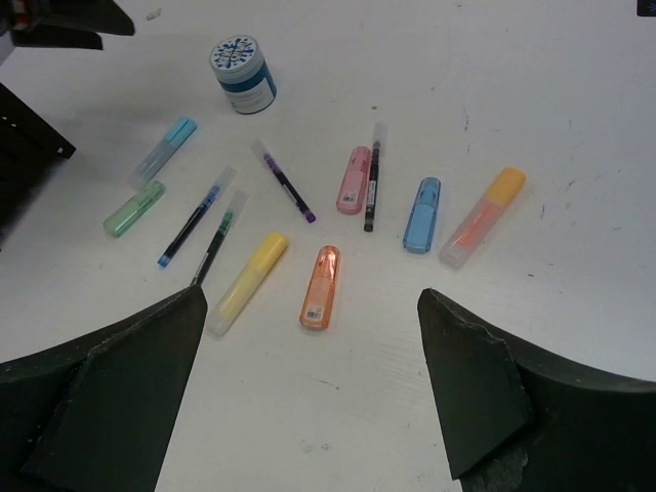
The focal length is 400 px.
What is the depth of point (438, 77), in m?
0.49
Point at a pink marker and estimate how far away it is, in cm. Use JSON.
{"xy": [354, 185], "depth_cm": 43.1}
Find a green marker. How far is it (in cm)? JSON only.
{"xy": [240, 197], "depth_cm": 47.1}
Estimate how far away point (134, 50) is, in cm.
65.2
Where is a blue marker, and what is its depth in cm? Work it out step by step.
Pixel: (417, 238)
Edge pixels: (411, 212), (435, 217)
Apparent size = √((435 − 411)² + (217 − 212)²) = 25 px
Actual size ≈ 2.4 cm
Distance from the camera = focal length × actual size / apparent size = 400 × 2.4 / 25 = 38.4 cm
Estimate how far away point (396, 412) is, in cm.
33.6
